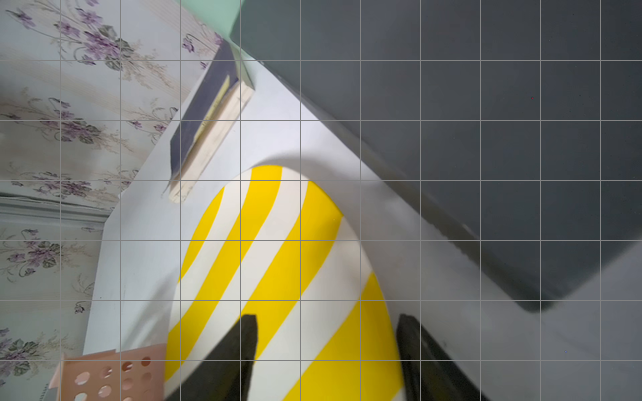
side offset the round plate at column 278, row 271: 0.033m to the left
